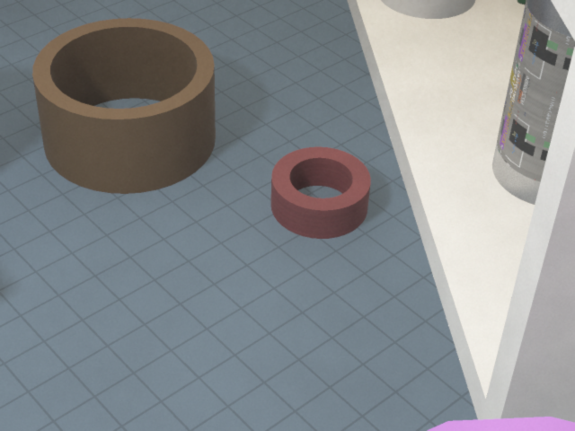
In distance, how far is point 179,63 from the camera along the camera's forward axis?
58.0 centimetres

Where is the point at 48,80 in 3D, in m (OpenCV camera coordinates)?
(-0.122, -0.069, 0.536)

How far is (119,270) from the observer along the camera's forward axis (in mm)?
504

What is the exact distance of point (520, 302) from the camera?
37.9cm

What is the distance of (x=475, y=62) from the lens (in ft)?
2.03

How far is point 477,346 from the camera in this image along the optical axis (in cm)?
45.3

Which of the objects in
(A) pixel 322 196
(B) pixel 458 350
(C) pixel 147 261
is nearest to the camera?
(B) pixel 458 350

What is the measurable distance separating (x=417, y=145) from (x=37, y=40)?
0.828 feet

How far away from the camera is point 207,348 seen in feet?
1.54

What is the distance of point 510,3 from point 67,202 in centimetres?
31.4

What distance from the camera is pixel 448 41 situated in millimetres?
633

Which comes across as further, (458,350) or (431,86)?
(431,86)

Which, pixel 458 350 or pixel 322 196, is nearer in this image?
pixel 458 350

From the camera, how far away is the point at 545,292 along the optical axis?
1.195 ft

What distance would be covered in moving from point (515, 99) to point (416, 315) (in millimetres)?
114

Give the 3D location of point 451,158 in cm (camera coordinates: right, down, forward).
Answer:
(8.6, -3.0, 54.9)

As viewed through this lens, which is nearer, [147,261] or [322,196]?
[147,261]

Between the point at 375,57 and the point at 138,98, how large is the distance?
5.52 inches

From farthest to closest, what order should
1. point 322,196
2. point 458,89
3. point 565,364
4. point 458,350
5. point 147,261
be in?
point 458,89 → point 322,196 → point 147,261 → point 458,350 → point 565,364

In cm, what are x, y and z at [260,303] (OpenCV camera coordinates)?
(-1.2, 4.1, 49.0)

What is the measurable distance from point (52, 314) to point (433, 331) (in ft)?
0.57

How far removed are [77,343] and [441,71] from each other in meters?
0.27

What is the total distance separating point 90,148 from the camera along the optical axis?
52.8 cm
